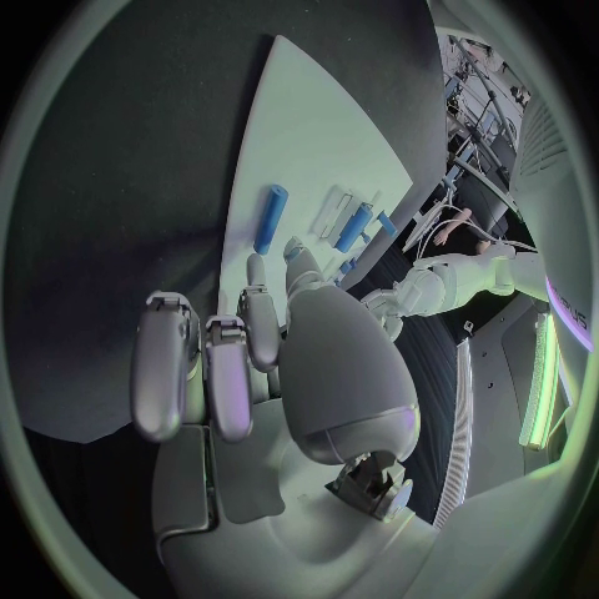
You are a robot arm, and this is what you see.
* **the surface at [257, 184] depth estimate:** 10.8 cm
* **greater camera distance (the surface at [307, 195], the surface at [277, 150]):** the surface at [307, 195]
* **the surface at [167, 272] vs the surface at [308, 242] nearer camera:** the surface at [167, 272]
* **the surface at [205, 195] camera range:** 9.3 cm
